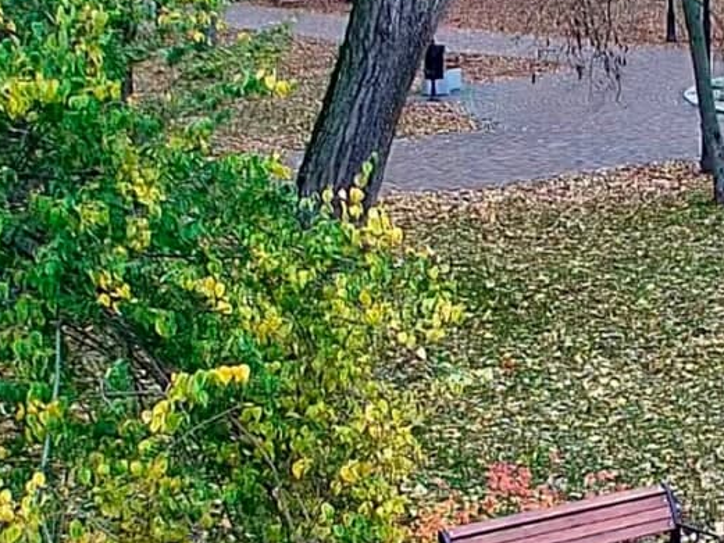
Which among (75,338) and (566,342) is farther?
(566,342)

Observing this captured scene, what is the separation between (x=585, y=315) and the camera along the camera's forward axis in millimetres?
16239

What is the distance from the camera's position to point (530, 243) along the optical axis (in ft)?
63.4

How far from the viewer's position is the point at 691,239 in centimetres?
1923

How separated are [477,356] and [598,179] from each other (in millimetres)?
8216

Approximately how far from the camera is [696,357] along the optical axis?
48.8ft

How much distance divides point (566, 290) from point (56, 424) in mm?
10067

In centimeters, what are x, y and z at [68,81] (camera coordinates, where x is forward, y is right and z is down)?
(762, -110, -71)

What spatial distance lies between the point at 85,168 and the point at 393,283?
1424 mm

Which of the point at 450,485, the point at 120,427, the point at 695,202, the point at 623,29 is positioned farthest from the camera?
the point at 623,29

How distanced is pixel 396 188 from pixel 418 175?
1.01 metres

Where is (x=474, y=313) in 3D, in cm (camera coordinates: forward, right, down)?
(1649, 94, 35)

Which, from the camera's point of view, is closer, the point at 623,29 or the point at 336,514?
the point at 336,514

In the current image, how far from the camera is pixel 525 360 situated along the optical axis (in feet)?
48.9

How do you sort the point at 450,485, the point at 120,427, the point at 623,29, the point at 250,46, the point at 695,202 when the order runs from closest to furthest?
the point at 120,427
the point at 450,485
the point at 250,46
the point at 695,202
the point at 623,29

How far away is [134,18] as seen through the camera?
9530mm

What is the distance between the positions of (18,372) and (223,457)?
1.09 m

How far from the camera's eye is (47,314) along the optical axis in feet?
26.2

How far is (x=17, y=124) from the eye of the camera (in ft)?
27.1

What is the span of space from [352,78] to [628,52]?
2202 cm

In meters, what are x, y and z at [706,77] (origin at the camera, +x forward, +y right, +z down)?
(20.88, 3.65, -2.07)

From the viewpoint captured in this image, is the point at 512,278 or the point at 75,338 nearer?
the point at 75,338

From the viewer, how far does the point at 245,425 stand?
8.44 meters
